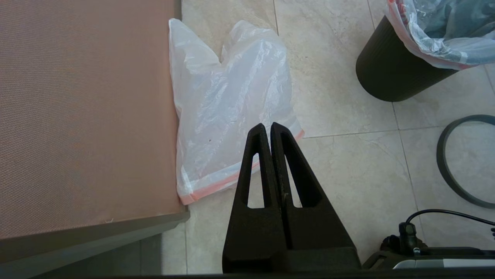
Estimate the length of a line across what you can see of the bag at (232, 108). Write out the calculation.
Physical size ≈ 27.0 cm
Edge pixels: (176, 111), (291, 105)
Size in pixels = √((291 − 176)² + (111 − 105)²) = 115 px
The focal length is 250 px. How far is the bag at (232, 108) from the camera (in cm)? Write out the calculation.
Depth = focal length × physical size ÷ size in pixels = 250 × 27.0 ÷ 115 = 58.7 cm
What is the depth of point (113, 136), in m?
0.334
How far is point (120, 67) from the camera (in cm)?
36.3
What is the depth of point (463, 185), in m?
0.677
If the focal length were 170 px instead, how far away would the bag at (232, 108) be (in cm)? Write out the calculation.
Depth = focal length × physical size ÷ size in pixels = 170 × 27.0 ÷ 115 = 39.9 cm
